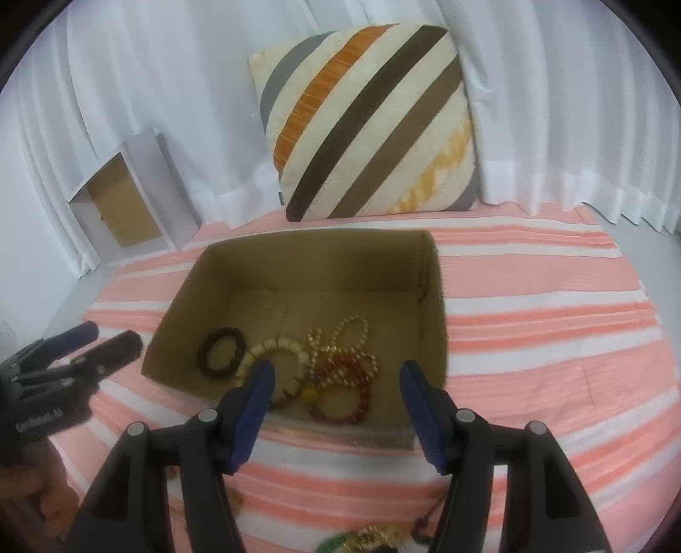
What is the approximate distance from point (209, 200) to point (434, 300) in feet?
1.892

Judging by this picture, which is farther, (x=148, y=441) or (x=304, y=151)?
(x=304, y=151)

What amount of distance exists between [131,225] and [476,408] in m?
0.953

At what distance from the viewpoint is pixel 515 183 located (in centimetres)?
37.9

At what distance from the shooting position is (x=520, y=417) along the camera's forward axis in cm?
18.2

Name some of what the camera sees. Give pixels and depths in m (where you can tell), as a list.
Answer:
- red bracelet (344, 391)
- yellow bead (309, 393): 0.239 m
- small-bead strand (340, 340)

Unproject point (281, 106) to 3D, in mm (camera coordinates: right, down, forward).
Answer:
(-95, -327, 369)

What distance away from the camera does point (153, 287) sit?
46.7 cm

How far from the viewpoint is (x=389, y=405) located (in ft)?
0.738

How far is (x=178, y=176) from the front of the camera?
0.524 m

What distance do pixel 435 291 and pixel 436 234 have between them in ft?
0.728

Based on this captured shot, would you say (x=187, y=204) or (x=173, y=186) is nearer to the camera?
(x=173, y=186)

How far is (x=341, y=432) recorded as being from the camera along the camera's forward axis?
15.1 cm

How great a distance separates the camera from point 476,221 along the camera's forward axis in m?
0.403

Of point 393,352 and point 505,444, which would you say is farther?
point 393,352

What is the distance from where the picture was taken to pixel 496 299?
28.6 cm

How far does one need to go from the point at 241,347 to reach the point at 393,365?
175 mm

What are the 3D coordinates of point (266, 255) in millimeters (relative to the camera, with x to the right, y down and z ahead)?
(-88, -46, 319)
